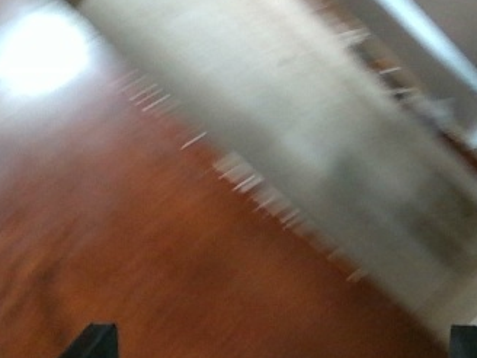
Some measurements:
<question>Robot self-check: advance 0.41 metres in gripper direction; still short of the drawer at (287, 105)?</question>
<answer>no</answer>
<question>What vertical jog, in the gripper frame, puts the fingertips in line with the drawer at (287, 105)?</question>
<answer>0.059 metres up</answer>
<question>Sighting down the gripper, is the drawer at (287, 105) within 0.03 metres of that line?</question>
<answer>no</answer>
